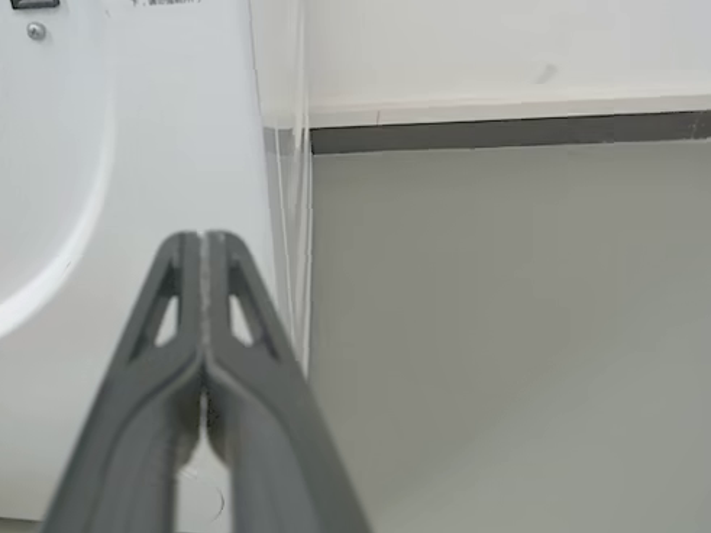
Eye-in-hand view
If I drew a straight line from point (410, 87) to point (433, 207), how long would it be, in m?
approx. 0.169 metres
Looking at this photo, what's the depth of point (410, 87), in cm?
approx. 97.1 centimetres
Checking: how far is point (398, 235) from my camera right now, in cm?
approx. 89.9 centimetres
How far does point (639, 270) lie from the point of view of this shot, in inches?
approx. 33.4 inches
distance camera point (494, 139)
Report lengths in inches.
approx. 40.0 inches
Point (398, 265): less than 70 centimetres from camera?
nope
